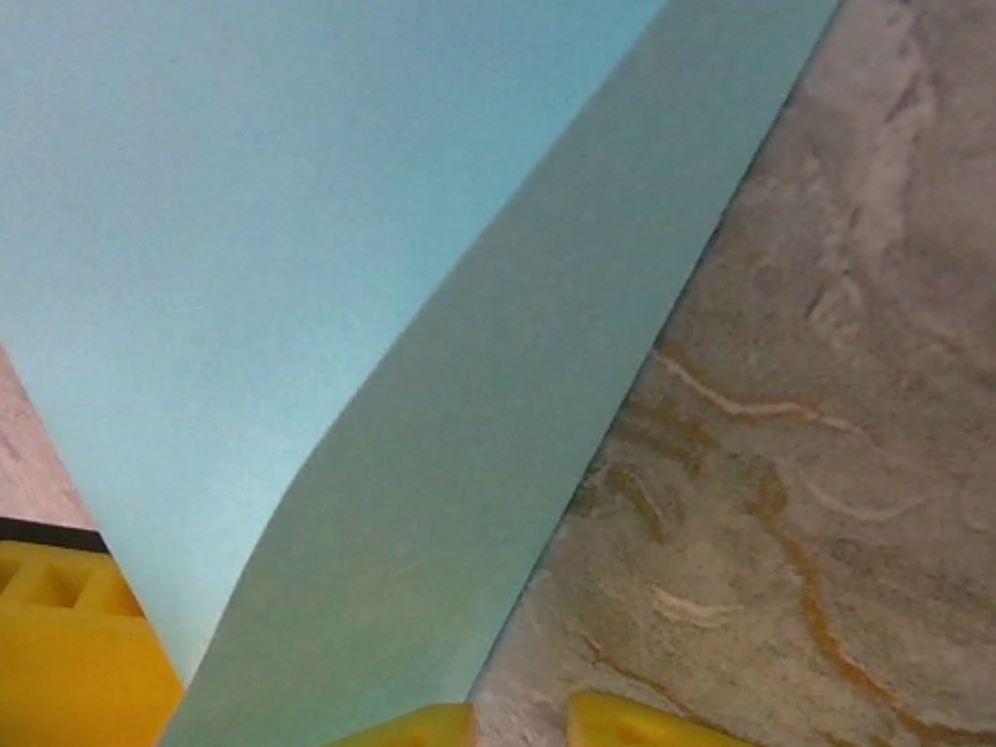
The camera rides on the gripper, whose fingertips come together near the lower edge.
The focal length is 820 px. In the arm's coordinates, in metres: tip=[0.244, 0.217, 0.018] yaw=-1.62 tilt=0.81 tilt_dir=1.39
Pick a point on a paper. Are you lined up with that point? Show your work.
Paper: pixel (408, 71)
Where the gripper would land if lowered straight down: (556, 714)
Gap right in the picture ~ -0.015 m
Gap up in the picture ~ 0.071 m
Picture right, in the arm's axes = (cos(yaw), sin(yaw)) = (cos(-1.62), sin(-1.62)) = (-0.049, -0.999)
Picture up, in the arm's axes = (-sin(yaw), cos(yaw)) = (0.999, -0.049)
Move = gap right * picture right + gap up * picture up = -0.015 * (-0.049, -0.999) + 0.071 * (0.999, -0.049) = (0.072, 0.012) m
New position = tip + move = (0.244, 0.217) + (0.072, 0.012) = (0.316, 0.229) m
Distance to move = sqrt(0.072**2 + 0.012**2) = 0.073 m
Lined up (within 0.02 m)? 0.073 >= 0.02, so no
